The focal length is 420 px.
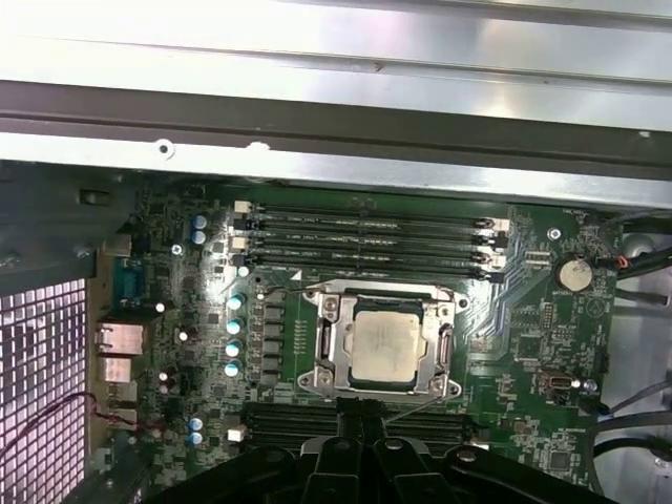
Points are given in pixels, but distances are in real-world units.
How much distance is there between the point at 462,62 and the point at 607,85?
0.098 meters

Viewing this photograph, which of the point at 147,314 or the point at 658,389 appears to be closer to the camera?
the point at 147,314

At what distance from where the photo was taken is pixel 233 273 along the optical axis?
0.842 feet

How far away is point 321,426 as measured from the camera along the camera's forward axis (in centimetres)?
25.9

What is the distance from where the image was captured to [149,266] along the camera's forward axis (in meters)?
0.256

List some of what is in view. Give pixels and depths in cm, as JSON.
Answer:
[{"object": "cpu", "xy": [383, 345], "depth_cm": 25.4}]

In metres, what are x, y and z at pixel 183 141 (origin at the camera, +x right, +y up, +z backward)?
(-0.037, 0.028, -0.101)

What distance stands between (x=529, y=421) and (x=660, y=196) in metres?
0.209

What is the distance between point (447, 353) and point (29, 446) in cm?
22.0

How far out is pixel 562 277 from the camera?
0.833 feet

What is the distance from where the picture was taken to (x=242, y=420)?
249 millimetres

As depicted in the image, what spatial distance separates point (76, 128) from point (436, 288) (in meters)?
0.207

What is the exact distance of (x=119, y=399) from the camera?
0.247m

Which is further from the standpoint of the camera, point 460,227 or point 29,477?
point 460,227

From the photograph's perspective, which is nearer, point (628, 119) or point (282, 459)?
point (282, 459)

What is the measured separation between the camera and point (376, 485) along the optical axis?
10.8 cm

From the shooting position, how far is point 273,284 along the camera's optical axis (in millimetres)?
258

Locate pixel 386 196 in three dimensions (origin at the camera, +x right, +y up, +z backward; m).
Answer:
(0.031, 0.037, -0.254)
